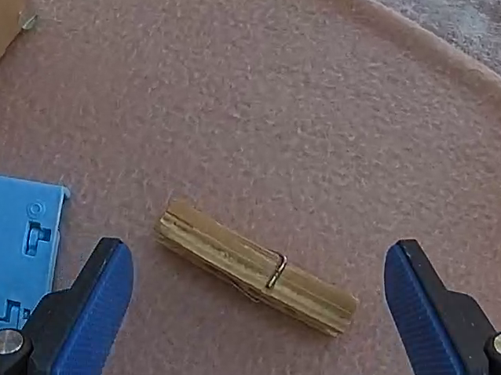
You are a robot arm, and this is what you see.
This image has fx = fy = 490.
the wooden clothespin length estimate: 2.3 inches
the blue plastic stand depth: 5.1 inches
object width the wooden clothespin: 0.5 inches
